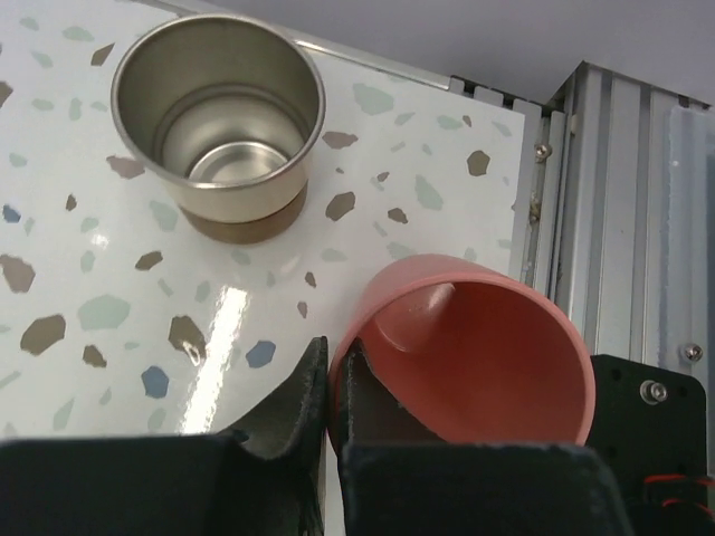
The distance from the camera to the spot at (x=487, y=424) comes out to 0.153 m.
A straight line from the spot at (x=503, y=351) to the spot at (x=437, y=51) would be 0.234 m long.
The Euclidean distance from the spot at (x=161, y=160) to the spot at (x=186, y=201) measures 0.041 m.
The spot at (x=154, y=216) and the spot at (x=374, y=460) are 0.231 m apart.
